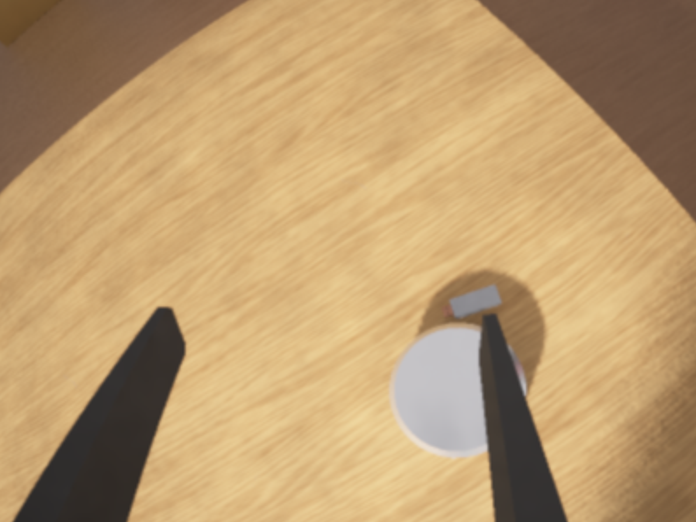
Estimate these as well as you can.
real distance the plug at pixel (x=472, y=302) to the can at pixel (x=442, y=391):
7.2 cm
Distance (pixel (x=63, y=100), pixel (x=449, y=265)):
195.4 cm
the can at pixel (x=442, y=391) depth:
30.4 cm
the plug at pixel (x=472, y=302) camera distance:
34.5 cm
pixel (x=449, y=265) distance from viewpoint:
36.4 cm
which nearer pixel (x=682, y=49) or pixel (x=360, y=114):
Pixel (x=360, y=114)
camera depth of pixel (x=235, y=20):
52.7 cm
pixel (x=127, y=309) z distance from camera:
43.9 cm
